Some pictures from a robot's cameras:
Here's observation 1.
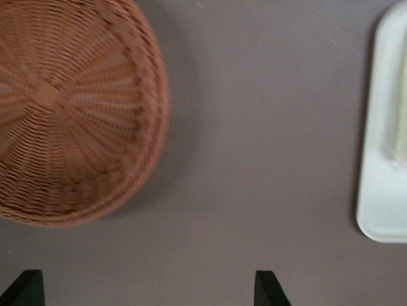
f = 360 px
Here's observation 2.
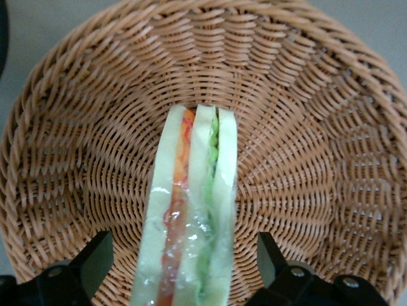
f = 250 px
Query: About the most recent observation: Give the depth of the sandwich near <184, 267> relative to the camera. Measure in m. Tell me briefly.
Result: The depth is 0.126 m.
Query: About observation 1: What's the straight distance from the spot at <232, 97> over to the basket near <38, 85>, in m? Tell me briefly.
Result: My estimate is 0.229 m.
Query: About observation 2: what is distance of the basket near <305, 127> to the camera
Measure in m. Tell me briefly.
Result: It's 0.195 m away.
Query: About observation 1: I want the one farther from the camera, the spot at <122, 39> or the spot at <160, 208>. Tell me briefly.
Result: I think the spot at <160, 208>.
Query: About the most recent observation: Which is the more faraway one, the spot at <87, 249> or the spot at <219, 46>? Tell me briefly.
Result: The spot at <219, 46>, it's more distant.
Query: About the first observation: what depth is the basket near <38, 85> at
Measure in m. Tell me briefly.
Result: Estimated at 0.411 m.
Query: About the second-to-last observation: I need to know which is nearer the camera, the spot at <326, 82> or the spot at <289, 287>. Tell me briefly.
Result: Pretty sure it's the spot at <326, 82>.
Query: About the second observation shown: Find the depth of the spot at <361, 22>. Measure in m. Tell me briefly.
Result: Its depth is about 0.193 m.
